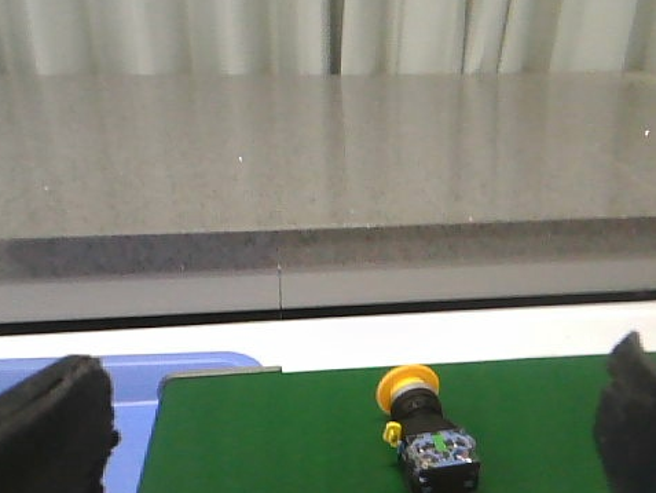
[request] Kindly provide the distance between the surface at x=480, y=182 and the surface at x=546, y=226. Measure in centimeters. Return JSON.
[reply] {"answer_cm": 11}
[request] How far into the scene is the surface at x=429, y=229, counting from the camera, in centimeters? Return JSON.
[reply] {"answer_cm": 61}
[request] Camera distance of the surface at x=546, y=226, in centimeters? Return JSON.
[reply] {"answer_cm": 61}
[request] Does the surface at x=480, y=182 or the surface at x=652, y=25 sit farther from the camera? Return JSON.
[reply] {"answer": "surface at x=652, y=25"}
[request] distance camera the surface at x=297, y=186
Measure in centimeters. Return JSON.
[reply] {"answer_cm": 70}
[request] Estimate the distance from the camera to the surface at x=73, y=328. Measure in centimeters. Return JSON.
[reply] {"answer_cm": 63}
